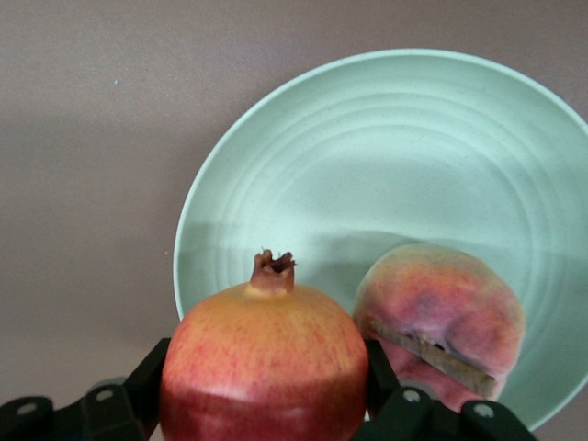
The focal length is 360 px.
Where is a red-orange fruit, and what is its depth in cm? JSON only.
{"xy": [262, 367], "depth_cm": 10.3}
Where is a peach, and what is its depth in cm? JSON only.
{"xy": [441, 322], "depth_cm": 15.3}
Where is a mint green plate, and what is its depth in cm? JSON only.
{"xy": [386, 165], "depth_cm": 18.7}
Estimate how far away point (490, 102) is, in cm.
16.9
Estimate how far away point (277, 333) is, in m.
0.110
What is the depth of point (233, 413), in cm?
9.9
